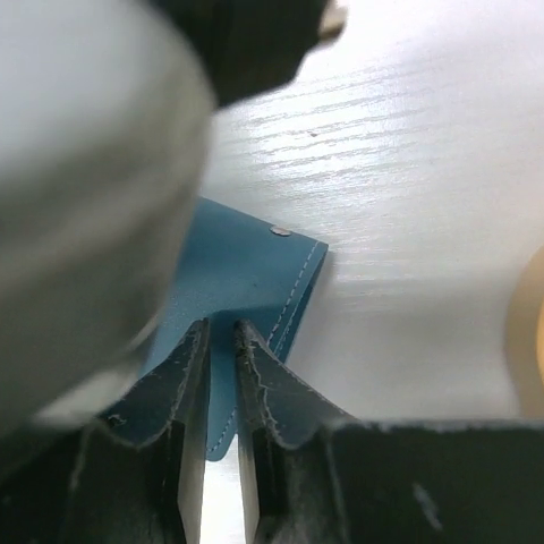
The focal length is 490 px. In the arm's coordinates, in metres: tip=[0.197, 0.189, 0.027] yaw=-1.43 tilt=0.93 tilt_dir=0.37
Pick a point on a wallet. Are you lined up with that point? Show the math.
Wallet: at (251, 263)
Spot straight below the gripper: (222, 328)
Offset right in the picture ≈ 0.008 m
Offset up in the picture ≈ 0.020 m
Picture right, in the arm's axes = (cos(yaw), sin(yaw)) = (cos(-1.43), sin(-1.43)) = (0.140, -0.990)
Picture up, in the arm's axes = (-sin(yaw), cos(yaw)) = (0.990, 0.140)
Move = offset right × picture right + offset up × picture up = 0.008 × (0.140, -0.990) + 0.020 × (0.990, 0.140) = (0.021, -0.005) m
Target = tip + move = (0.197, 0.189) + (0.021, -0.005) = (0.218, 0.184) m
Length of the move = √(0.021² + (-0.005)²) = 0.022 m
Lined up (within 0.02 m)? 0.022 ≥ 0.02, so no
